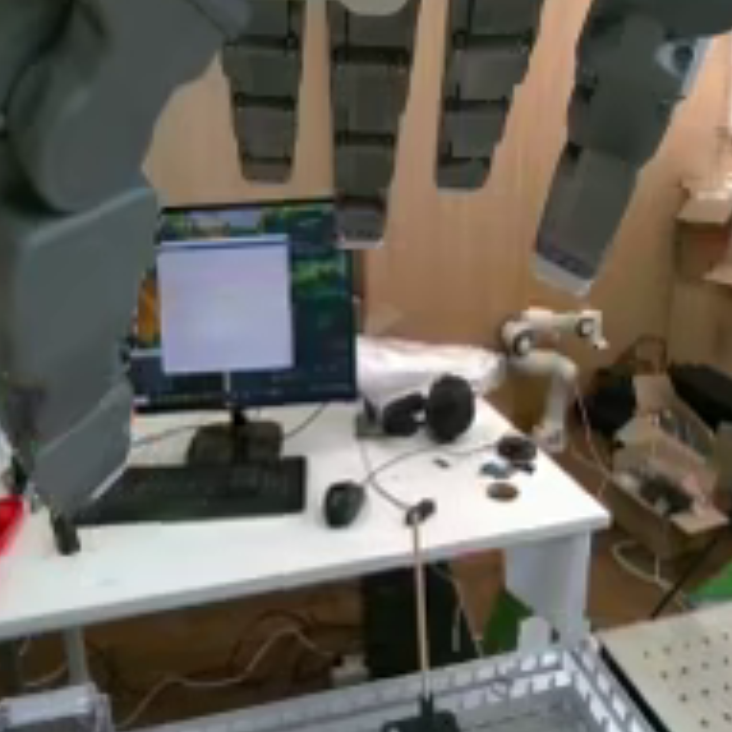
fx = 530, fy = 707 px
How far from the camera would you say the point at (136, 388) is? The z-distance from the camera to the point at (136, 388) is 1.100 m.
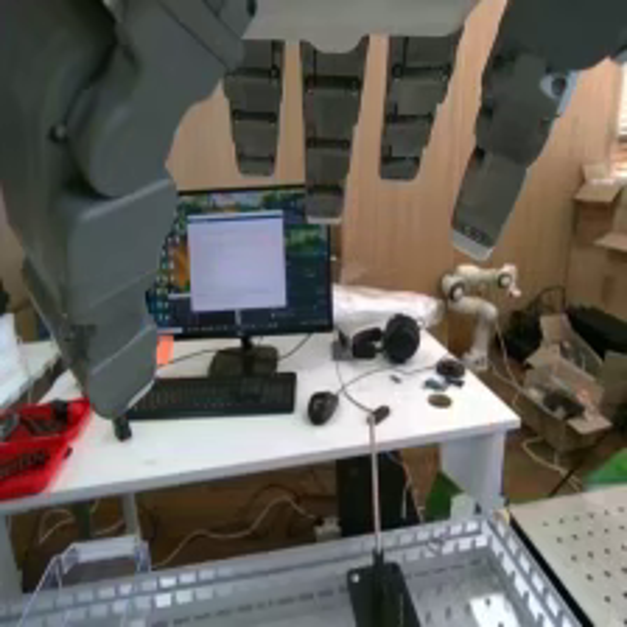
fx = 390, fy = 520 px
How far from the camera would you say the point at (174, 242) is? The z-distance from the camera to the point at (174, 242) is 1.110 m.
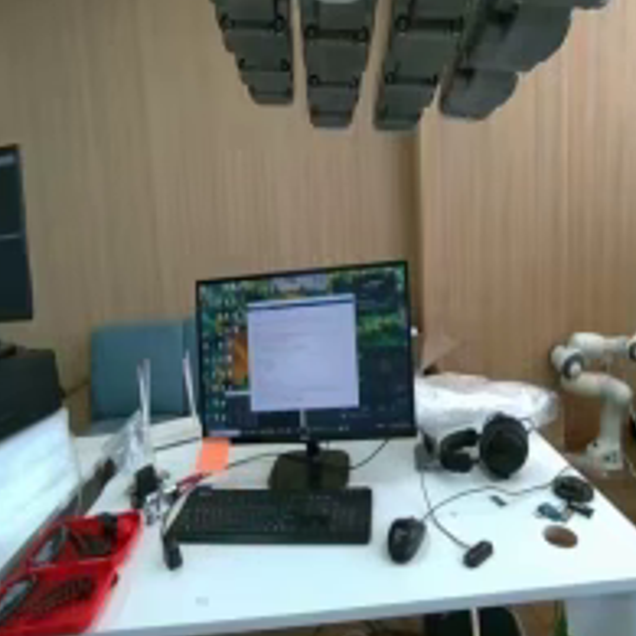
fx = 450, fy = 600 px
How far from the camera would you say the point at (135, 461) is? The z-distance from the camera to the point at (135, 461) is 1.208 m.
